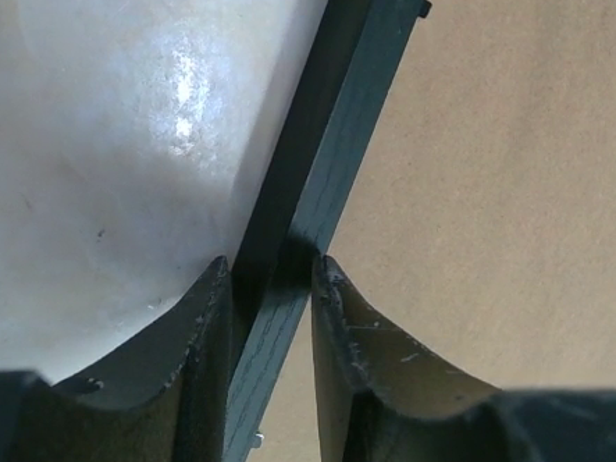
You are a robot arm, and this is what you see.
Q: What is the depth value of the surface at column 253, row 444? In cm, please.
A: 17.4 centimetres
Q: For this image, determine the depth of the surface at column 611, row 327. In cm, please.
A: 28.6 centimetres
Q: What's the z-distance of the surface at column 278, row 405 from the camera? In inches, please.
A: 6.8 inches
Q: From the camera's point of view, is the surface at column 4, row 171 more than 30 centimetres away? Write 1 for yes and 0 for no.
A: 0
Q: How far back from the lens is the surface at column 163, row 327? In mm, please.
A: 99 millimetres
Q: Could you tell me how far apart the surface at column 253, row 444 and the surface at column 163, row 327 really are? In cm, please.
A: 8.8 centimetres
